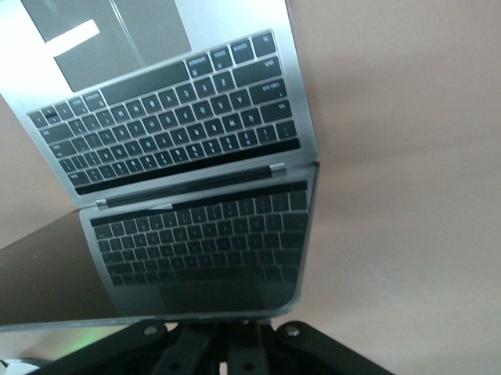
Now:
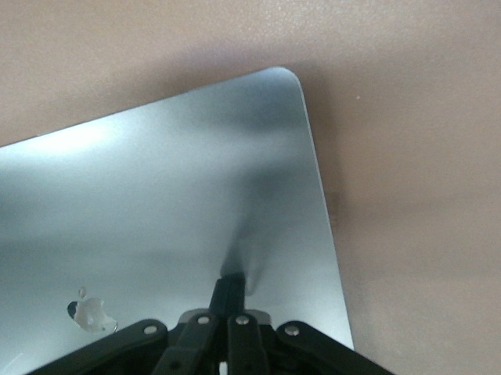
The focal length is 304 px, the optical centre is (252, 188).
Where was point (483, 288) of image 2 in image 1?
[387, 48]
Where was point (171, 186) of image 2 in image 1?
out of view
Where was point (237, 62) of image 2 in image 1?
out of view
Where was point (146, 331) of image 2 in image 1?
on the gripper
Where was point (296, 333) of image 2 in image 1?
on the gripper
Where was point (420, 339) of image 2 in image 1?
[352, 99]
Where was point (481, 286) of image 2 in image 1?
[386, 46]
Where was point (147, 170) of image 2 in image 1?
out of view
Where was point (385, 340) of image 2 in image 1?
[329, 102]
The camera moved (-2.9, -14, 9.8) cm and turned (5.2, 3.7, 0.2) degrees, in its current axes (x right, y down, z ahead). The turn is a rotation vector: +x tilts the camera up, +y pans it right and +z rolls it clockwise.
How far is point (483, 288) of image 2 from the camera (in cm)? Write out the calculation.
In image 1: (387, 48)
Lens distortion: small
Corrected for the turn = (387, 48) rotated by (-5.2, -3.7, -0.2) degrees = (359, 83)
Disparity in y = 83 - 288 = -205 px
Pixels from centre = 83 - 188 = -105 px
Depth = (focal length * move down - pixels from centre * move ahead) / disparity = (304 * (-14) - (-105) * 9.8) / (-205) = (-4256 - (-1029)) / (-205) = -3227 / (-205) = 15.7 cm
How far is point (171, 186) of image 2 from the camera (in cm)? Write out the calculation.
In image 1: out of view, so can't triangulate
Depth by eye ~ 14.1 cm
